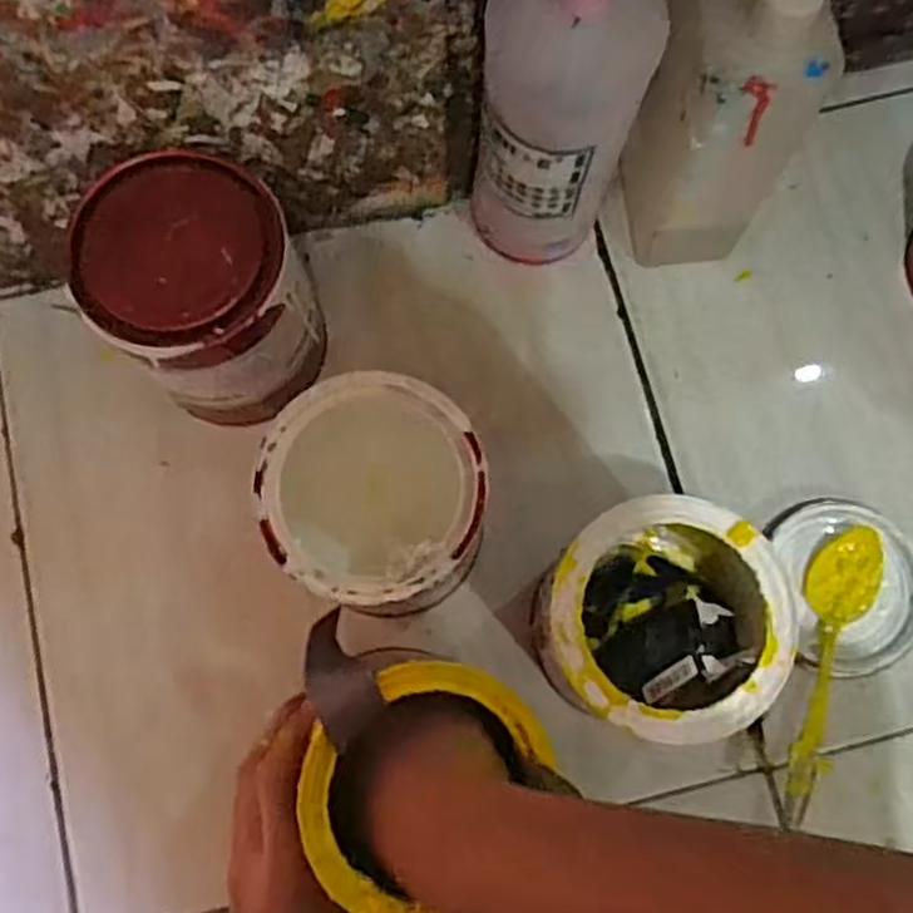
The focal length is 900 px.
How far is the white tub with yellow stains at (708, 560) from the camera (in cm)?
47.5
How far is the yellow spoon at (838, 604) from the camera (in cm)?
52.5
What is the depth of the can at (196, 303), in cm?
51.3
